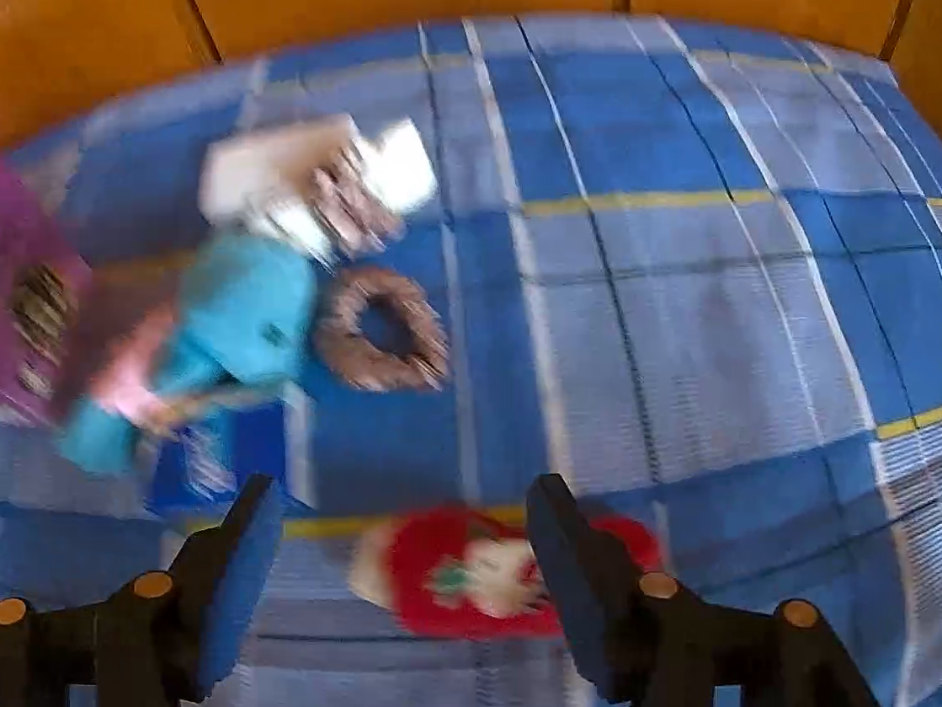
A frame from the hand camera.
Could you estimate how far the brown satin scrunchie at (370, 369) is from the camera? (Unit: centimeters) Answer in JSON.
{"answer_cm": 22.2}

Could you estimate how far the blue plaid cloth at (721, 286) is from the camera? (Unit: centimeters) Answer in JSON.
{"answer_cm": 23.1}

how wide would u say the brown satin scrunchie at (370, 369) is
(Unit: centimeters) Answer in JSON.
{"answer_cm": 5.9}

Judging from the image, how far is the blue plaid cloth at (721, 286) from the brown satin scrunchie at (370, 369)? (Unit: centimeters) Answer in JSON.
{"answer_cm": 18.3}

